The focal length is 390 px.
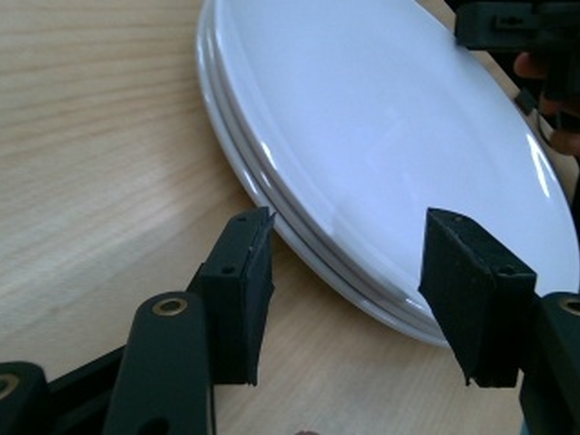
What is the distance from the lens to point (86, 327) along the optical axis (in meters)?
0.097

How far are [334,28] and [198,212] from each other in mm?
121

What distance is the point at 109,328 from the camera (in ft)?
0.326

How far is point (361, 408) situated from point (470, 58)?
0.221 m

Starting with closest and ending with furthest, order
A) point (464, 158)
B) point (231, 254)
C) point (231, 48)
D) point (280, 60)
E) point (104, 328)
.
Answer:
point (231, 254), point (104, 328), point (231, 48), point (280, 60), point (464, 158)

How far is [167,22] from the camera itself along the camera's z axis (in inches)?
6.37

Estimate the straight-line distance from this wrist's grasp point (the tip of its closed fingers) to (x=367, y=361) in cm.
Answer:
4.9

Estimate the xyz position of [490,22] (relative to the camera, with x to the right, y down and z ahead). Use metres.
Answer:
(0.120, -0.117, 0.226)

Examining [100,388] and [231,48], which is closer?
[100,388]

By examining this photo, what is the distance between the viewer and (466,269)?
0.076 meters

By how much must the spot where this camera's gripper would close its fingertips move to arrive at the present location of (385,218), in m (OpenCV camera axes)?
(0.020, -0.006, 0.037)

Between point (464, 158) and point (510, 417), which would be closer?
point (510, 417)

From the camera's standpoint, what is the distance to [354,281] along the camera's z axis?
0.369ft

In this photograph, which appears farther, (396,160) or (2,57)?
(396,160)

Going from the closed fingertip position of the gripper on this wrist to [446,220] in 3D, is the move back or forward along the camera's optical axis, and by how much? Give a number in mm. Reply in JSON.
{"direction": "back", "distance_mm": 22}

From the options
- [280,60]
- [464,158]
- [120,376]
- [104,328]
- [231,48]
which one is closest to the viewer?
[120,376]

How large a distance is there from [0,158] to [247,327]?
0.271 feet

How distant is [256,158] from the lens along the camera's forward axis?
10.8cm

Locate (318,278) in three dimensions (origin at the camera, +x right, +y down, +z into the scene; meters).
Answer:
(0.010, 0.022, 0.140)

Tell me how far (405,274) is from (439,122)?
11.7 centimetres

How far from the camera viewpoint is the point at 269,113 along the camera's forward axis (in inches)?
5.10

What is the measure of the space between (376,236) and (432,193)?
0.057 m

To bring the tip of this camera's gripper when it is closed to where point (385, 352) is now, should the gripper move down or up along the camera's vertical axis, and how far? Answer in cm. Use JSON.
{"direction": "down", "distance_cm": 4.2}

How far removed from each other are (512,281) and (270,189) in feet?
0.208

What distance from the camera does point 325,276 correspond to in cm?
12.2

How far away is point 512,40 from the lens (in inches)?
8.90

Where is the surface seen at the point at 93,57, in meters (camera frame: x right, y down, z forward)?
(-0.066, -0.054, 0.135)
